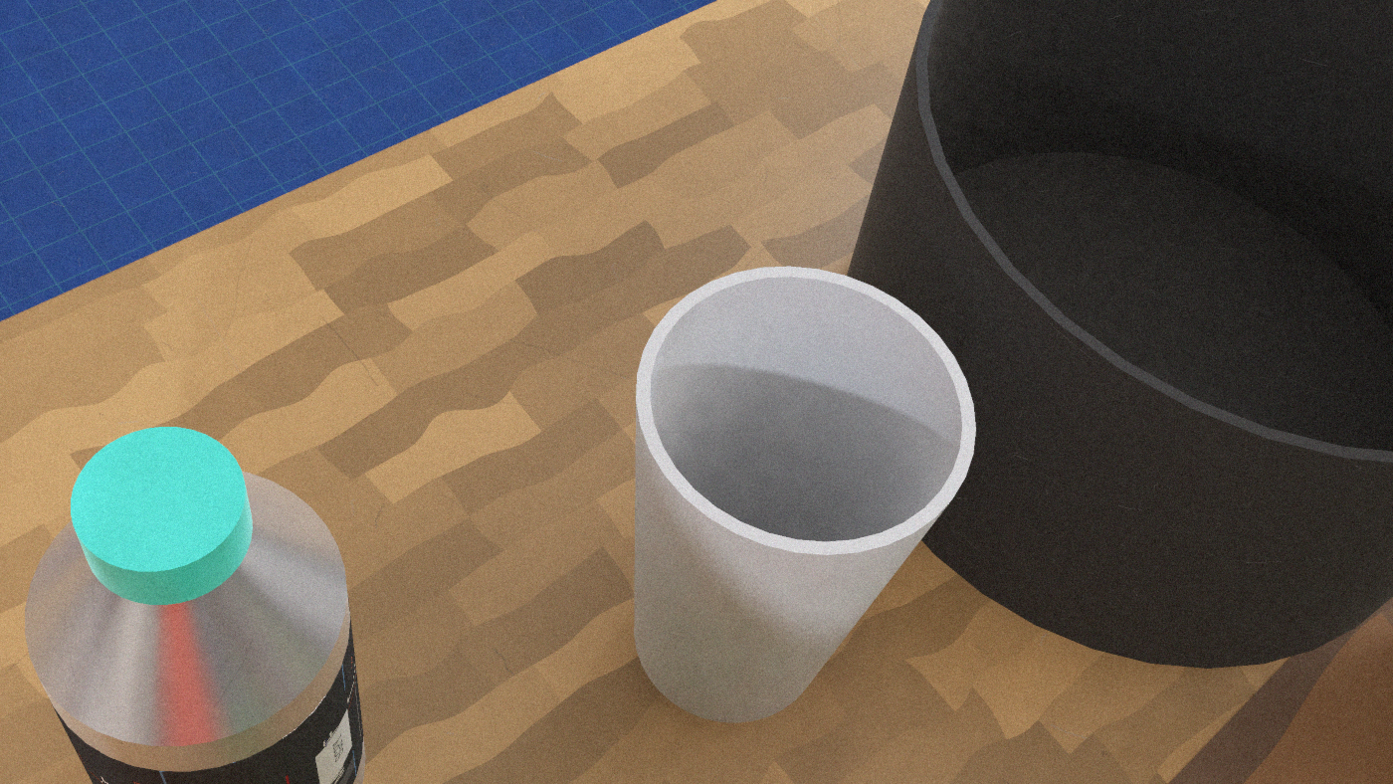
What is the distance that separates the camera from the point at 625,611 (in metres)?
0.429

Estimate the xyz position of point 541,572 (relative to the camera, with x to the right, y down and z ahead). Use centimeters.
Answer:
(-4.2, 5.0, 43.2)

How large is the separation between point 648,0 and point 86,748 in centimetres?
162.9

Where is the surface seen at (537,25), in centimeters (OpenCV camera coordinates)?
(-18.2, -42.0, 180.5)

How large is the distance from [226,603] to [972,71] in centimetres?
29.2

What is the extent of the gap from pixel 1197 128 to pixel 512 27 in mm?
1362

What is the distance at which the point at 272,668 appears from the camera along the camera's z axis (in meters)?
0.302

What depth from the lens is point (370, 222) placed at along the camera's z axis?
1.616 ft

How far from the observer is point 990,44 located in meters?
0.479

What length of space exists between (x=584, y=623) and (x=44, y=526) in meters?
0.146

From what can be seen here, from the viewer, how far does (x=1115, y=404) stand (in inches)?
14.15

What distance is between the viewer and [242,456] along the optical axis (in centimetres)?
44.0

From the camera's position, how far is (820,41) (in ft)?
1.855

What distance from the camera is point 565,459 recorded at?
1.488 feet

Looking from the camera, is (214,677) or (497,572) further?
(497,572)

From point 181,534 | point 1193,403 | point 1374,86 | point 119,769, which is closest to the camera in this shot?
point 181,534

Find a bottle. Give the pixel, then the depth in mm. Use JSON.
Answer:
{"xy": [196, 623], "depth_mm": 290}

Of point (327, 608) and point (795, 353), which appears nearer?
point (327, 608)
